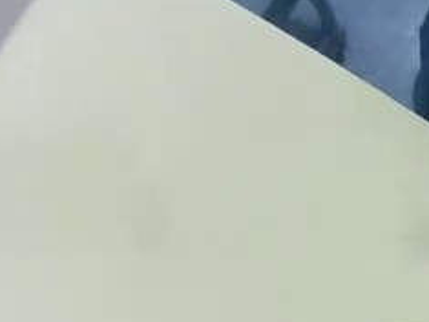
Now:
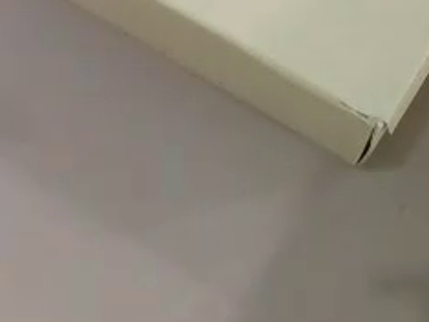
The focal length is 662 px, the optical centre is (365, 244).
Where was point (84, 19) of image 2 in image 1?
out of view
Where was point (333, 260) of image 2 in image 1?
out of view
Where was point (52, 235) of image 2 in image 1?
out of view
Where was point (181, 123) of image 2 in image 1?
out of view
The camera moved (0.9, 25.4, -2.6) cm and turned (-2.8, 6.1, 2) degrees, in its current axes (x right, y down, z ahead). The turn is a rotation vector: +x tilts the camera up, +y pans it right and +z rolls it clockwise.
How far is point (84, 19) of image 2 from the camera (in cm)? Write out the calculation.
Match in image 1: out of view, so can't triangulate
Depth by eye ≈ 38.0 cm
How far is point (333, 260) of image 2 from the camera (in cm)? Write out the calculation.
Match in image 1: out of view, so can't triangulate
Depth by eye ≈ 39.1 cm
